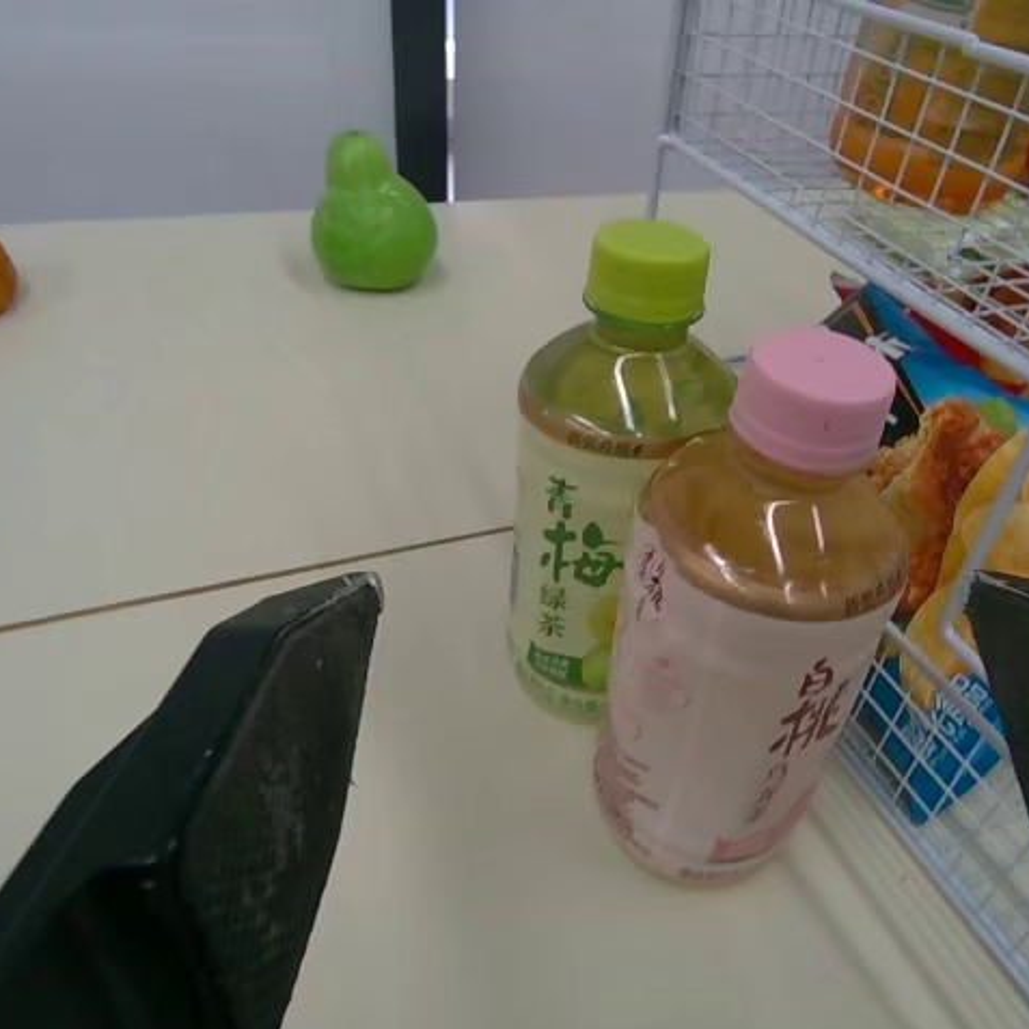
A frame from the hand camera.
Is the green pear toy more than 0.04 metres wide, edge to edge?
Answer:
Yes.
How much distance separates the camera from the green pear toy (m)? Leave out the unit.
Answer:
0.485
